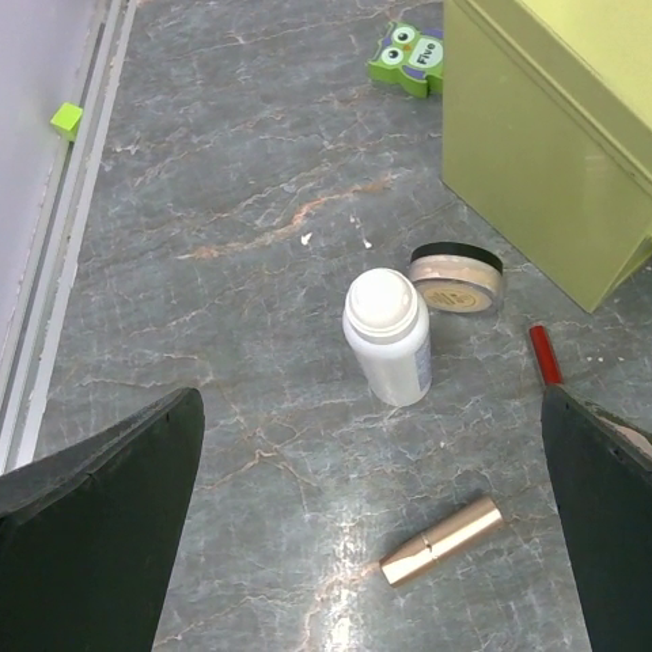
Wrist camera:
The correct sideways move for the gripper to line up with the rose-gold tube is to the right.
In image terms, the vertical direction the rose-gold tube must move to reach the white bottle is up.
